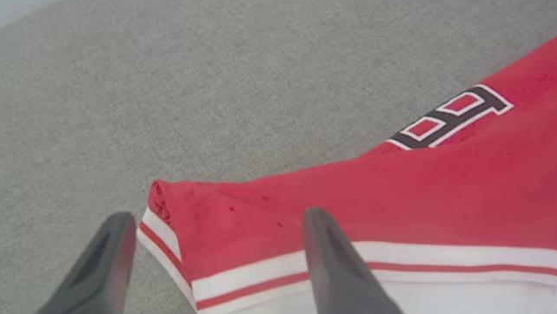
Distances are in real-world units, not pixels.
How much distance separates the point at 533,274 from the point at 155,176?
0.198 metres

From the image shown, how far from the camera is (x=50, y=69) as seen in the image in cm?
32.0

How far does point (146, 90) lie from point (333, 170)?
0.478 ft

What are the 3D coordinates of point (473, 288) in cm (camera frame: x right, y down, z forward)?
(8.3, 5.6, 18.5)

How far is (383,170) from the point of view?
0.224 metres

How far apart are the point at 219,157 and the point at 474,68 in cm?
16.9

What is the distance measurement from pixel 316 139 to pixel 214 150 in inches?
2.42

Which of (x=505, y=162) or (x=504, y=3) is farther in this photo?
(x=504, y=3)

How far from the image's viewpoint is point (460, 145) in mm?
235

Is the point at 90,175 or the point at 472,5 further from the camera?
the point at 472,5

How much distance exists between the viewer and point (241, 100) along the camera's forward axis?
0.915 feet

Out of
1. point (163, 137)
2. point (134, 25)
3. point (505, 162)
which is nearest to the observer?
point (505, 162)

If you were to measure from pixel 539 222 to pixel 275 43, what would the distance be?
0.637ft

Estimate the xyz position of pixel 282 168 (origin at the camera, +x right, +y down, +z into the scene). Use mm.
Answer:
(2, 7, 247)

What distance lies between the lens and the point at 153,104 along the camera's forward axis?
282 millimetres

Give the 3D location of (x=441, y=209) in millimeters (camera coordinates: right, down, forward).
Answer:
(77, 25, 208)

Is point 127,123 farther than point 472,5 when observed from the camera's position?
No

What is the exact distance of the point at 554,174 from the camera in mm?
224

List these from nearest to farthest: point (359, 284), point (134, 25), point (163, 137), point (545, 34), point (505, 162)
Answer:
point (359, 284), point (505, 162), point (163, 137), point (545, 34), point (134, 25)

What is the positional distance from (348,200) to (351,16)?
0.524ft

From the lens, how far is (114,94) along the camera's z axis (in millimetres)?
292

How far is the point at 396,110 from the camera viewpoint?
0.876 feet

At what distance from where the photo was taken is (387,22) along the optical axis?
1.019ft
